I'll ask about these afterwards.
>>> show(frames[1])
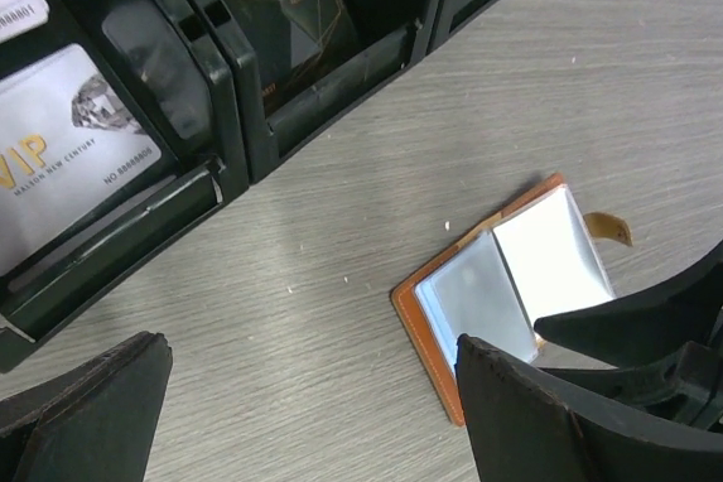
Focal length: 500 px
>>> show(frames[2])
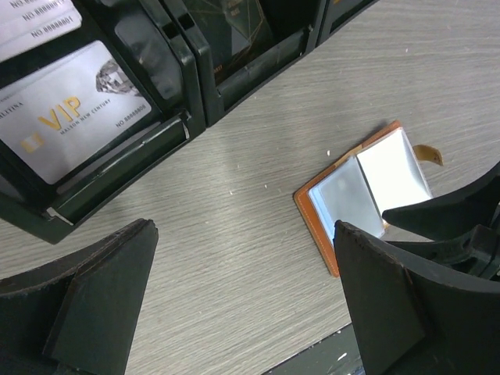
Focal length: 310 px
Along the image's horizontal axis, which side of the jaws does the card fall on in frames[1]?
Left.
